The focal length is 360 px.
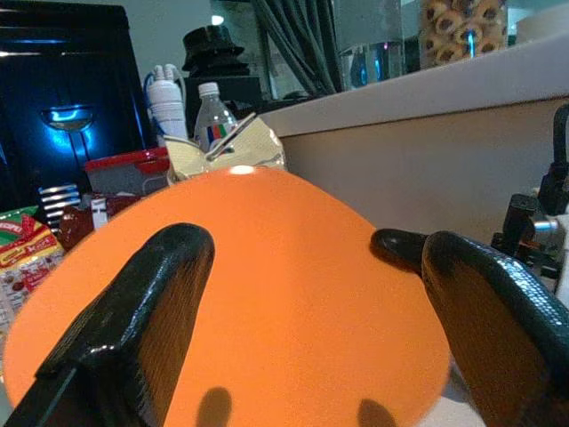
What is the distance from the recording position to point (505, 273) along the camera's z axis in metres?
0.072

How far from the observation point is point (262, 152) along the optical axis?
1.689 feet

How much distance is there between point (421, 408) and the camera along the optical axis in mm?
166

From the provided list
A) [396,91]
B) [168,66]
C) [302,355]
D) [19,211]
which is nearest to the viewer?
[302,355]

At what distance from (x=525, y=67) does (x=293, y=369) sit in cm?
24.6

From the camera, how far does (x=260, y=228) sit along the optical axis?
270 mm

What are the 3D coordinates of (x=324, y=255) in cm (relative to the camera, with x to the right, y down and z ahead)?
(2.6, 2.9, 25.8)

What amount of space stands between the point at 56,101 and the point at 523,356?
0.673 metres

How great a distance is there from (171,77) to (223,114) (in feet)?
0.625

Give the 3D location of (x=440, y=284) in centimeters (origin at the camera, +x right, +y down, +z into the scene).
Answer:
(3.9, 1.8, 9.3)

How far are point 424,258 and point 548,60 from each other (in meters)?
0.215

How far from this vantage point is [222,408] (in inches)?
6.00

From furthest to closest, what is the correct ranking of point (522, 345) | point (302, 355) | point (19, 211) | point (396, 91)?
point (19, 211)
point (396, 91)
point (302, 355)
point (522, 345)

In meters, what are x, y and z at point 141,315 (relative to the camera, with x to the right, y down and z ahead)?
(-0.025, 0.017, 0.063)

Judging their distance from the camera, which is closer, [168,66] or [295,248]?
[295,248]

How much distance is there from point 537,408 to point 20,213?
0.630 m

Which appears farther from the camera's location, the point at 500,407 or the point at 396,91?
the point at 396,91

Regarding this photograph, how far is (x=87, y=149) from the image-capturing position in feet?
1.922

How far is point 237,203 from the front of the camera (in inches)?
11.01

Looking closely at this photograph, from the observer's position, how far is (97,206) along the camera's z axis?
477 mm

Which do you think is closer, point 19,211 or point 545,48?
point 545,48

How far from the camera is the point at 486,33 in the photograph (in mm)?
454

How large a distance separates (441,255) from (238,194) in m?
0.210
